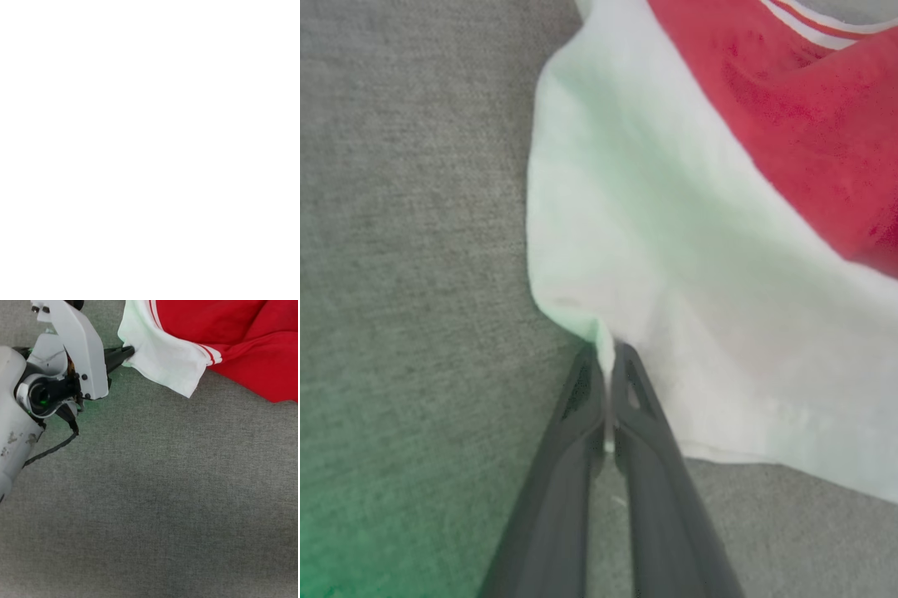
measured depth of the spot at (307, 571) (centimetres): 7.8
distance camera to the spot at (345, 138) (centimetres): 8.9
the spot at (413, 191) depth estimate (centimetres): 9.3
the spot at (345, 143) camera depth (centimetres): 8.9
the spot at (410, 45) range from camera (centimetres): 9.8
